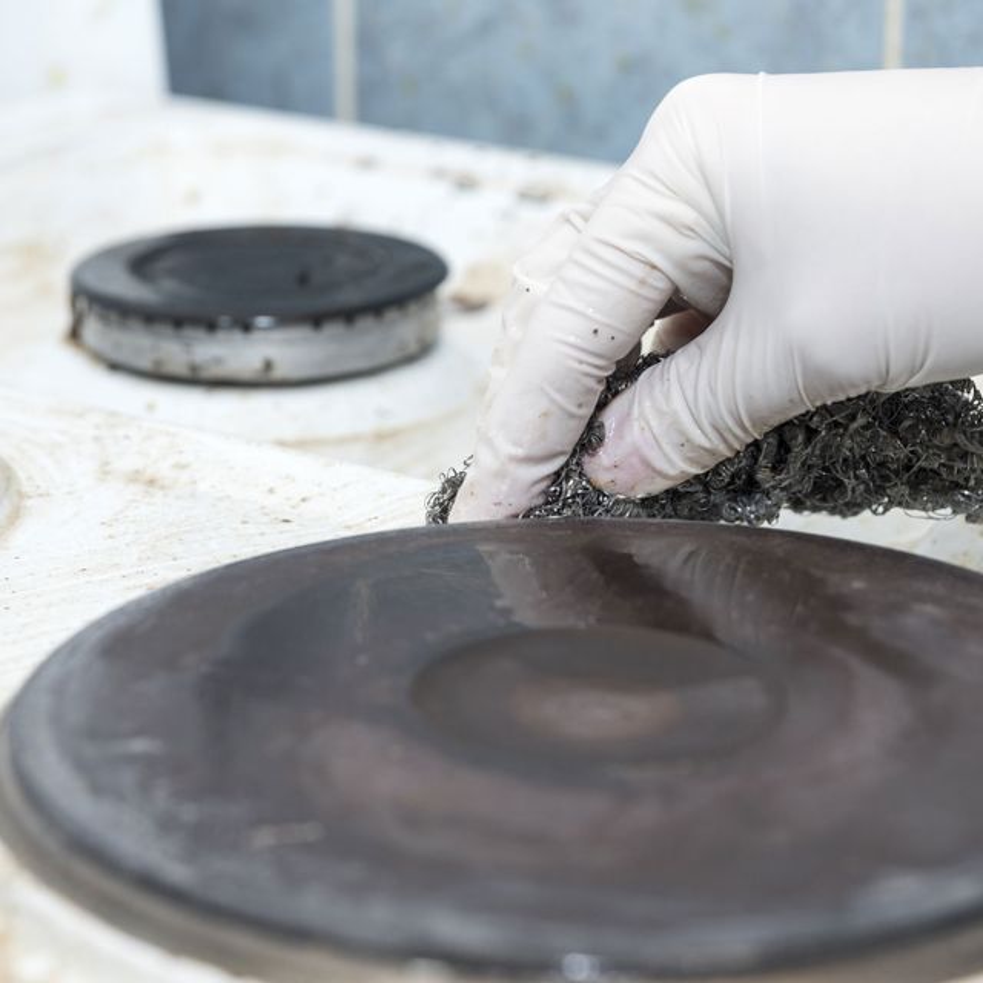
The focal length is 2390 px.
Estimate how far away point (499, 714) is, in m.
0.531
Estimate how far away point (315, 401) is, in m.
0.926
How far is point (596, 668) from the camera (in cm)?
54.8
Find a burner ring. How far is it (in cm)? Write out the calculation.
Position in the image: (257, 303)
Endpoints: (72, 309), (435, 300)
Apparent size = √((435 − 72)² + (309 − 300)²) = 363 px
Real size ≈ 14.3 cm
Depth = focal length × real size / apparent size = 2390 × 14.3 / 363 = 94.2 cm
